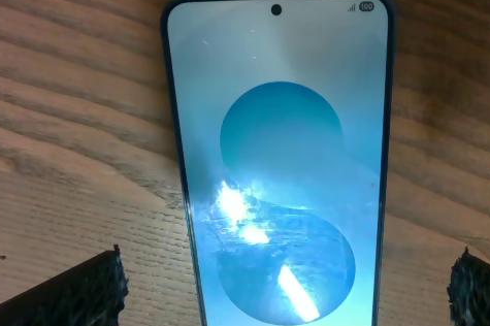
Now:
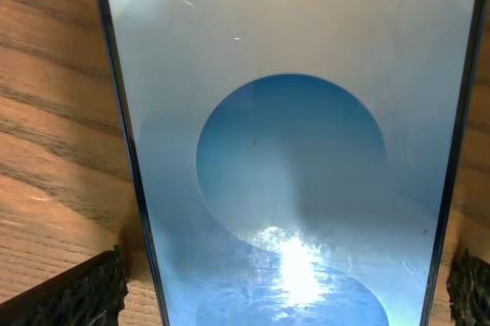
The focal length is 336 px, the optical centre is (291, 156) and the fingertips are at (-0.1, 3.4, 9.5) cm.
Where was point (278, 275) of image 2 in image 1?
[274, 220]
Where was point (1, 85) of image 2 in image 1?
[91, 94]
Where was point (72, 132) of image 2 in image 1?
[135, 124]
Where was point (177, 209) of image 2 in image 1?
[206, 175]
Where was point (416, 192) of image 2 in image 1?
[363, 158]
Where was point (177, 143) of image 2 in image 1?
[207, 127]
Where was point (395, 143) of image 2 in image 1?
[348, 125]
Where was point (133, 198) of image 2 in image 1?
[176, 169]
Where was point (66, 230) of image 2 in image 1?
[125, 195]
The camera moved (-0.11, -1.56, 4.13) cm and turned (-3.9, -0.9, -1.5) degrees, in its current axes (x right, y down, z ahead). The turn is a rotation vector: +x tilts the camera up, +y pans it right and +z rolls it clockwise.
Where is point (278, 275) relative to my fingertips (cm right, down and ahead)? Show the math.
In image 1: (274, 220)
Lens distortion: small
Without the rotation = (274, 220) rotated by (3.9, 0.9, 1.5) degrees = (278, 196)
Shift in y = 196 - 275 = -79 px
Pixels from centre = 196 - 156 = 40 px
Depth = (focal length * move down - pixels from centre * move ahead) / shift = (336 * (-1.56) - 40 * 4.13) / (-79) = (-524.16 - 165.2) / (-79) = -689.36 / (-79) = 8.7 cm
Right of the camera = (x - centre x) * depth / focal length = (278 - 291) * 8.7 / 336 = -0.3 cm
Down from the camera = (y - centre y) * depth / focal length = (275 - 156) * 8.7 / 336 = 3.1 cm
Offset = (right, down, depth) - fingertips = (-0.3, 3.1, 8.7) - (-0.1, 3.4, 9.5) = (-0.2, -0.3, -0.8) cm
Between the fingers? yes
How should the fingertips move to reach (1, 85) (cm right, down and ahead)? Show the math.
In image 1: (91, 94)
Lens distortion: small
Without the rotation = (91, 94) rotated by (3.9, 0.9, 1.5) degrees = (97, 65)
Shift in x = 97 - 1 = 96 px
Pixels from centre = 97 - 291 = -194 px
Depth = (focal length * move right - pixels from centre * move ahead) / shift = (336 * (-0.11) - (-194) * 4.13) / 96 = (-36.96 - (-801.22)) / 96 = 764.26 / 96 = 8.0 cm
Right of the camera = (x - centre x) * depth / focal length = (1 - 291) * 8.0 / 336 = -6.9 cm
Down from the camera = (y - centre y) * depth / focal length = (85 - 156) * 8.0 / 336 = -1.7 cm
Offset = (right, down, depth) - fingertips = (-6.9, -1.7, 8.0) - (-0.1, 3.4, 9.5) = (-6.8, -5.1, -1.5) cm
Between the fingers? no
